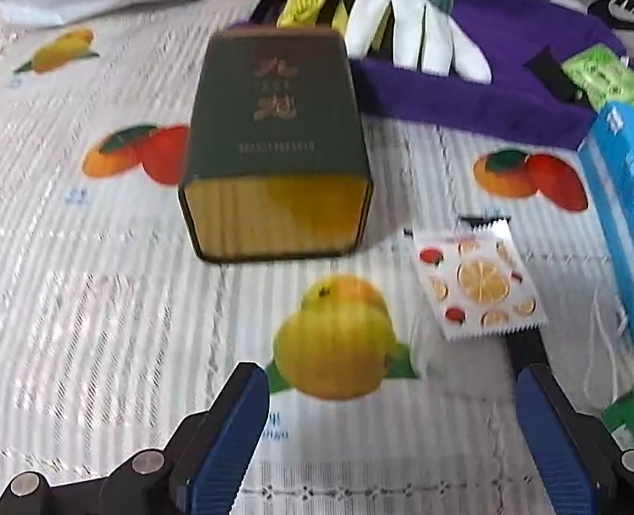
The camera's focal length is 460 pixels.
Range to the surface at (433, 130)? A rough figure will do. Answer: roughly 29 cm
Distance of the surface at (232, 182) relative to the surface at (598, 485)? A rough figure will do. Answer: roughly 16 cm
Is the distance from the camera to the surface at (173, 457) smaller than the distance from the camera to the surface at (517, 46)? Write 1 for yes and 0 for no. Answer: 1
